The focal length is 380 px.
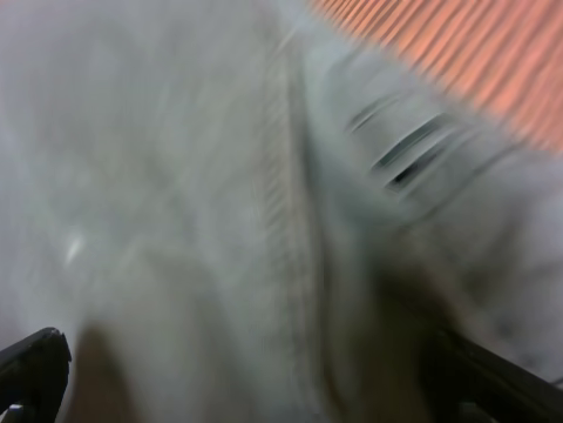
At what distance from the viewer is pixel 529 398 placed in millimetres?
66

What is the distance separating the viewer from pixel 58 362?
3.46 inches

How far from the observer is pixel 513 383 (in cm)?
7.0

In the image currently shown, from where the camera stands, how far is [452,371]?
0.087 metres

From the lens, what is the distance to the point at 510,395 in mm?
69

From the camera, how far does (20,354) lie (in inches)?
2.85
